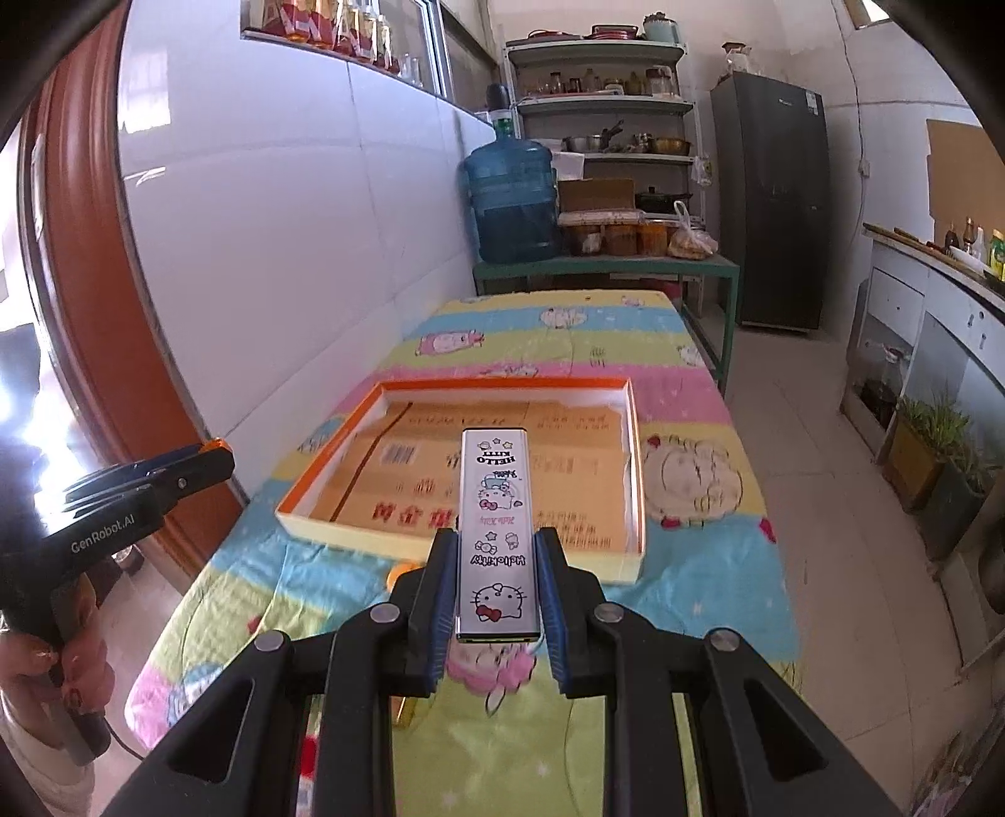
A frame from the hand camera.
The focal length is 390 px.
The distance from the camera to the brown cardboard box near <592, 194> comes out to 101.4 centimeters.
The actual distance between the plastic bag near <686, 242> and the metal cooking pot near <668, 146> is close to 114.2 centimeters.
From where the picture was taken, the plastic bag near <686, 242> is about 94.2 centimeters away.
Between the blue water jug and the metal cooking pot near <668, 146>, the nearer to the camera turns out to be the blue water jug.
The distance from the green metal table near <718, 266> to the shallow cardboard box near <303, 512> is 115.8 centimeters.
